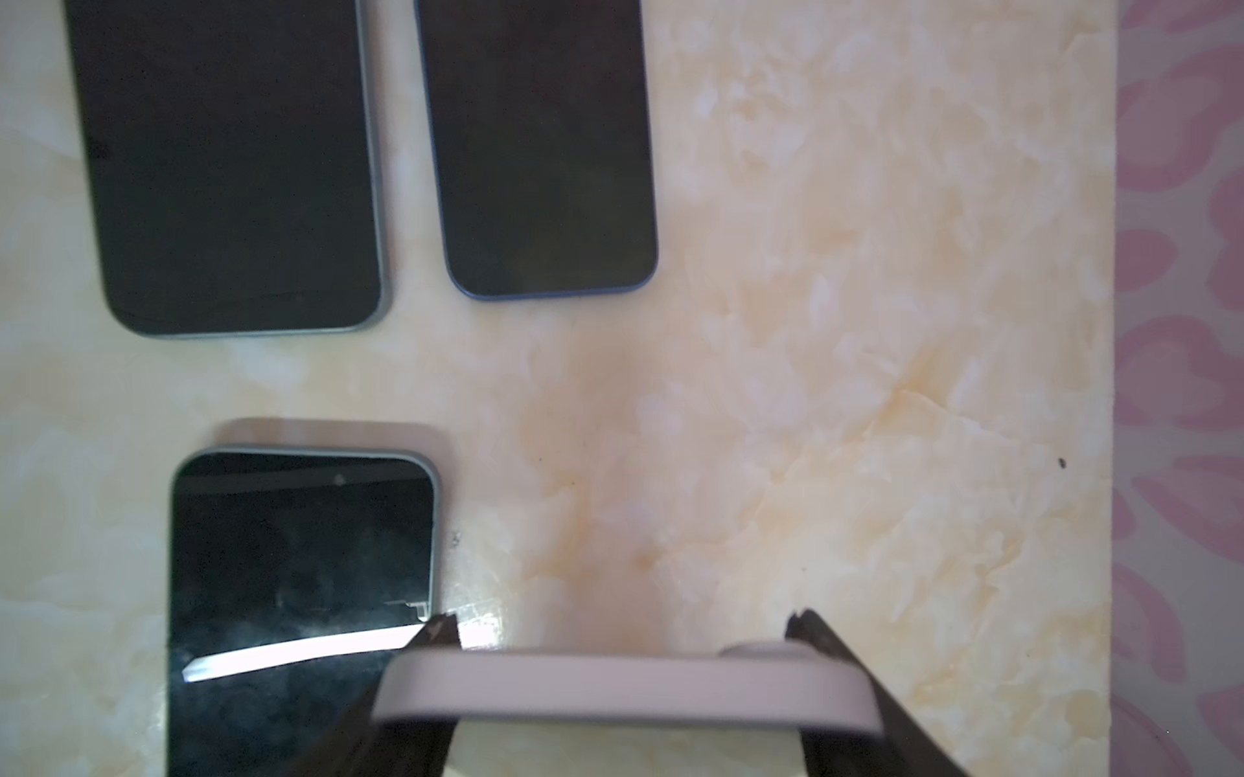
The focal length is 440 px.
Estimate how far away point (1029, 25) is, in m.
0.195
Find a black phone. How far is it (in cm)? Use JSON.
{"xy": [533, 68], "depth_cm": 13.9}
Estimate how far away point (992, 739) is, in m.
0.212
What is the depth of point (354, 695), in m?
0.138
